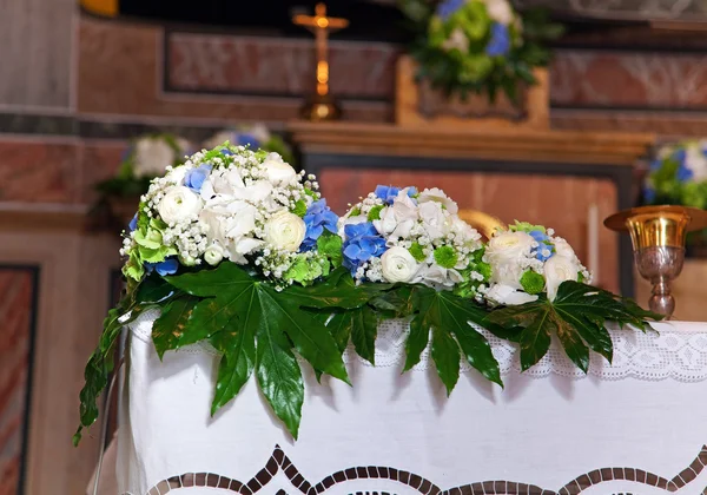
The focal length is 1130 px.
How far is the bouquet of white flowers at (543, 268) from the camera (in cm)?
189.6
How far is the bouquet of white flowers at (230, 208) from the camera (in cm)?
180.7
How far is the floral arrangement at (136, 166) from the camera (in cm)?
452.3
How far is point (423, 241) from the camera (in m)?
1.89
